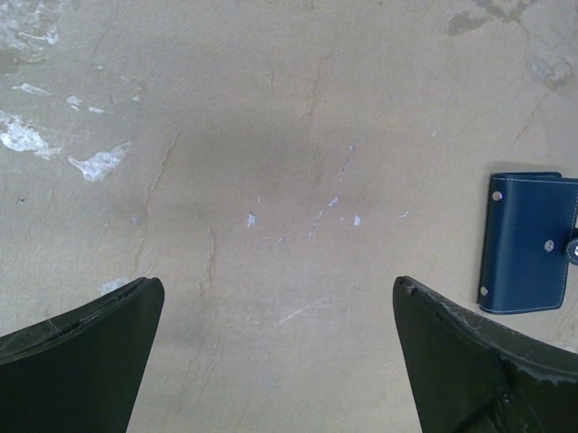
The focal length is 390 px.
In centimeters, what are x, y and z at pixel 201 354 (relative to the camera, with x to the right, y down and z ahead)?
(-5.3, 8.4, 23.6)

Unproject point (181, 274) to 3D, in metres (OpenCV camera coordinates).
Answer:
(-0.062, 0.034, 0.225)

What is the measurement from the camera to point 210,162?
221mm

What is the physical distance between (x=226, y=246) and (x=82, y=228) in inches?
3.03

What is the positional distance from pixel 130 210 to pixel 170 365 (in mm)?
96

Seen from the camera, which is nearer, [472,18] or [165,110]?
[165,110]

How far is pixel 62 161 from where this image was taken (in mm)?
198

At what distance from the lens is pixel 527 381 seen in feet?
0.207

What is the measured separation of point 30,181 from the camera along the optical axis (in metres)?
0.195

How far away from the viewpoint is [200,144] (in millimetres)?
218

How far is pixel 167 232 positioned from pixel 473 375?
0.580 feet

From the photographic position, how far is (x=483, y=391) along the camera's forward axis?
7.8cm

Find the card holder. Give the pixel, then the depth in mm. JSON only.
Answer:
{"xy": [532, 242], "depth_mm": 283}

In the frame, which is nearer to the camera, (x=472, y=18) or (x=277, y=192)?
(x=277, y=192)

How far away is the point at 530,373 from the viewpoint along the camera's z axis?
0.205ft

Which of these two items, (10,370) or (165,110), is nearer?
(10,370)

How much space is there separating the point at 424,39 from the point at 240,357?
238 millimetres

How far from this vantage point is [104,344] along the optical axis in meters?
0.103
